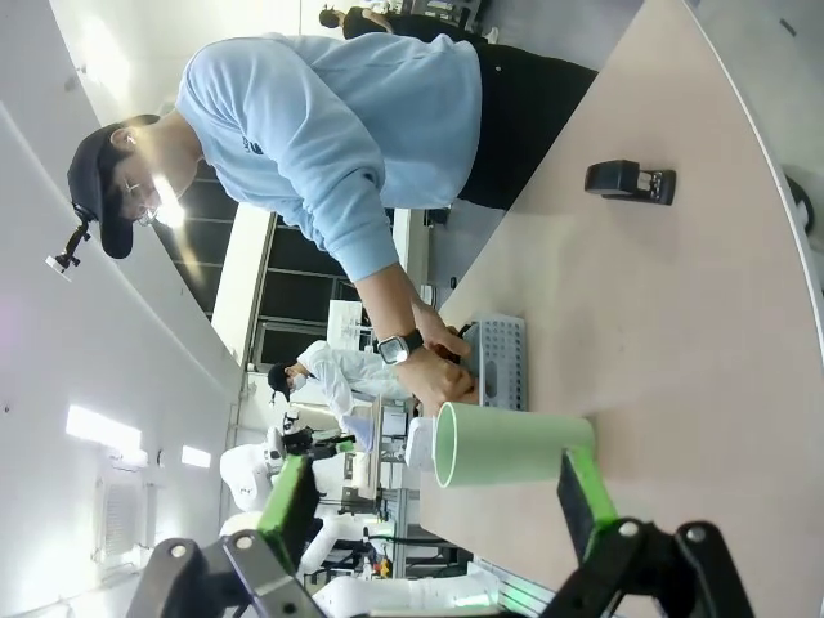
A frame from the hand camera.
Measure the cup for me, longest side. Roughly is fine.
Answer:
18 cm
Range to the cup? Roughly is fine.
Answer:
43 cm
